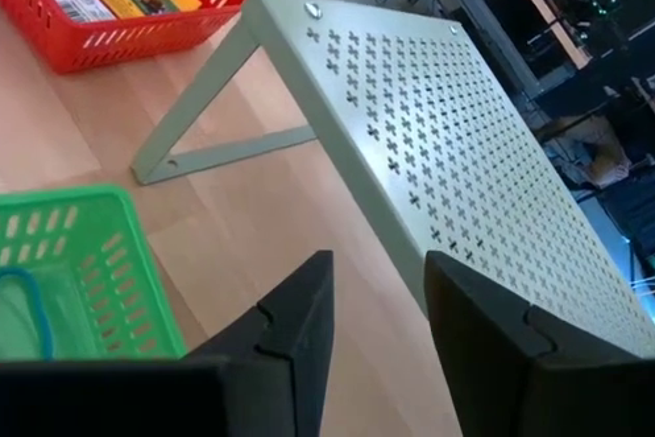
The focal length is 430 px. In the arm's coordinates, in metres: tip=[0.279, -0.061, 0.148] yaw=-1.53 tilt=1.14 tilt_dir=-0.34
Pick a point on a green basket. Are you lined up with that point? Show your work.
Green basket: at (61, 233)
Where the gripper would land if lowered straight down: (150, 391)
Offset right in the image ≈ -0.067 m
Offset up in the image ≈ 0.053 m
Image right, in the arm's axes = (cos(yaw), sin(yaw)) = (cos(-1.53), sin(-1.53)) = (0.041, -0.999)
Image up, in the arm's axes = (-sin(yaw), cos(yaw)) = (0.999, 0.041)
Move = offset right * image right + offset up * image up = -0.067 * (0.041, -0.999) + 0.053 * (0.999, 0.041) = (0.050, 0.069) m
Goal = tip + move = (0.279, -0.061) + (0.050, 0.069) = (0.329, 0.008) m
Length of the move = sqrt(0.050^2 + 0.069^2) = 0.085 m
Lined up (within 0.02 m)? 0.085 >= 0.02, so no
